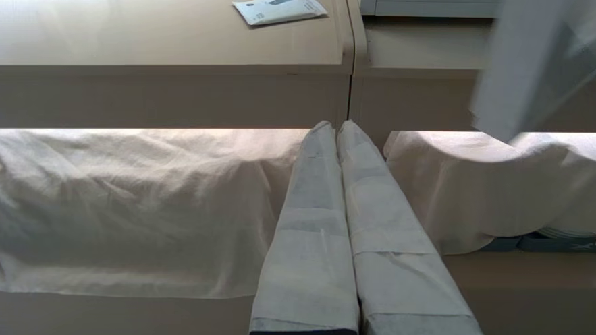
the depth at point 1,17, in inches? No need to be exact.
26 inches
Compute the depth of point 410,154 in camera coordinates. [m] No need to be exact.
0.87 metres
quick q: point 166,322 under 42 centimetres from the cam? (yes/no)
no
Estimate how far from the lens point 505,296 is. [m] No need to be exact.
0.90 metres
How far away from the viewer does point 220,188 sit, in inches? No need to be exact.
33 inches
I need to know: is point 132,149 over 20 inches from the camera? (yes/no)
yes
